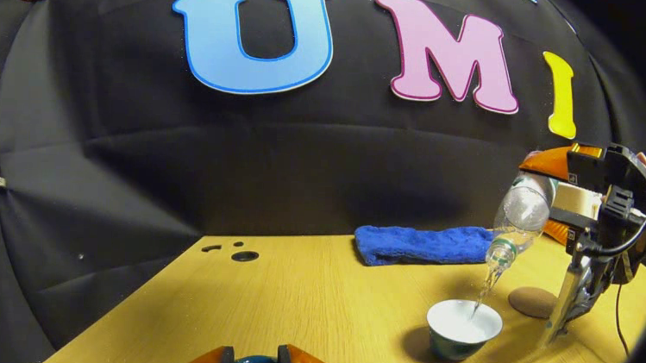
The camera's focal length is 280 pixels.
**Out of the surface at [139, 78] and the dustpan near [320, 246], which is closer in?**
not visible

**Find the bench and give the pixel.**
[301, 296]

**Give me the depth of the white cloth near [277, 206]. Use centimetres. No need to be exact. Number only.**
not visible

